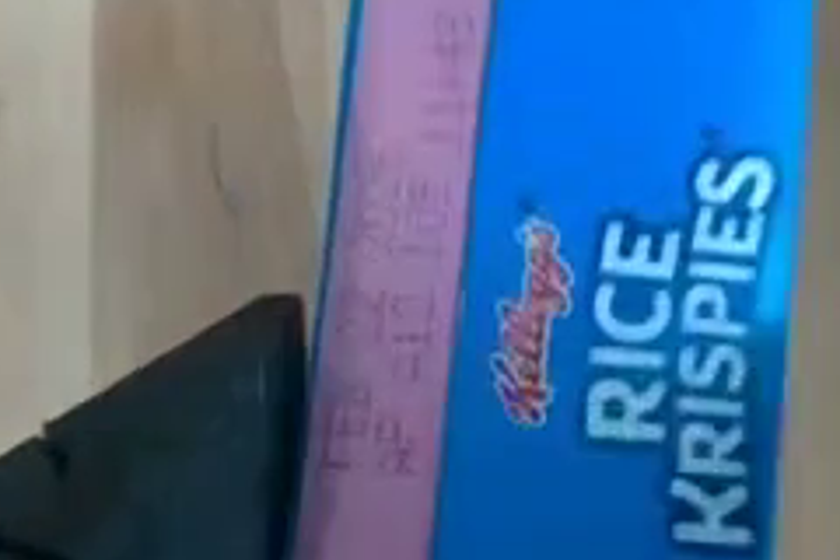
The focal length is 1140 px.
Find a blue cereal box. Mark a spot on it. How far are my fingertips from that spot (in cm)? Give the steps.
Where the fingertips would meet: pixel (604, 331), depth ≈ 10.9 cm
Blue cereal box: pixel (565, 208), depth ≈ 10.0 cm
Ahead = object depth - fingertip depth = 10.0 - 10.9 = -0.9 cm
Right of the fingertips ≈ -0.4 cm
Down from the fingertips ≈ -1.2 cm
Total distance = √(ahead² + right² + down²) = √((-0.9)² + (-0.4)² + (-1.2)²) = 1.6 cm
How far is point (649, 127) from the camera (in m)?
0.102
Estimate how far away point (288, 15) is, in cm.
22.5
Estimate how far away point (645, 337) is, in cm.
9.9
